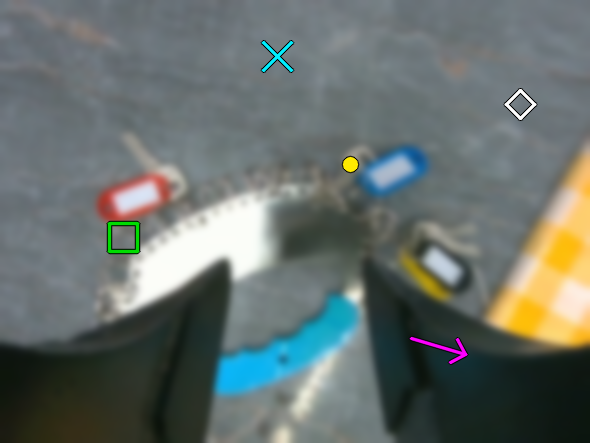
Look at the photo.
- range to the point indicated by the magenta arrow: 0.06 meters
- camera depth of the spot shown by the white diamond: 0.25 meters
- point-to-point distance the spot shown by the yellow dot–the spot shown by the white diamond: 0.13 meters
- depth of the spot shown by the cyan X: 0.23 meters
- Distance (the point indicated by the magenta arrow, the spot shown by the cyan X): 0.22 meters
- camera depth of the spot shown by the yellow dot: 0.24 meters
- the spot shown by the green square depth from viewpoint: 0.23 meters
